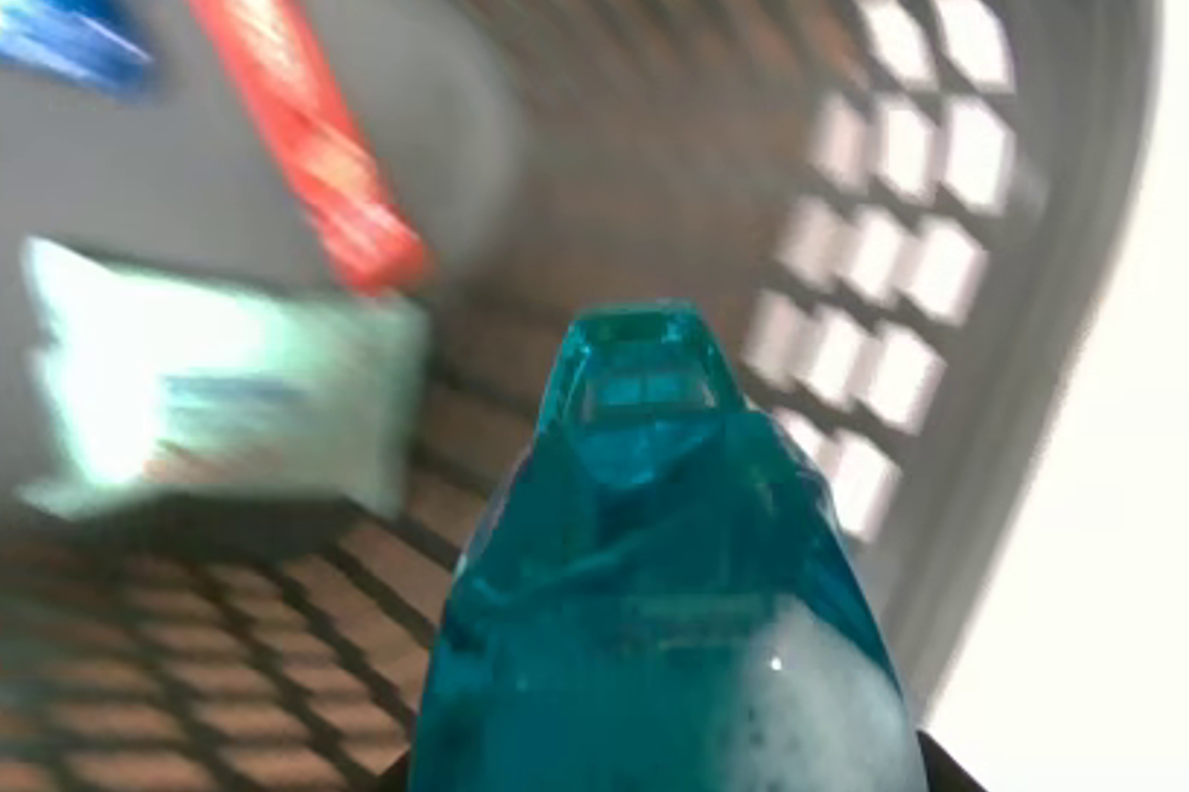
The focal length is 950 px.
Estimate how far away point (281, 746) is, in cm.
25.9
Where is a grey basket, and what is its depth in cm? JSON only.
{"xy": [948, 187], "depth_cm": 28.0}
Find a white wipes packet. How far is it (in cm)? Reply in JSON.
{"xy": [220, 391], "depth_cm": 32.0}
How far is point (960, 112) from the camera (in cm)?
27.3
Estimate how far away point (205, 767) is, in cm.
23.8
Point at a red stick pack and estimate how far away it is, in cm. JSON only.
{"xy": [292, 100], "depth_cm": 32.7}
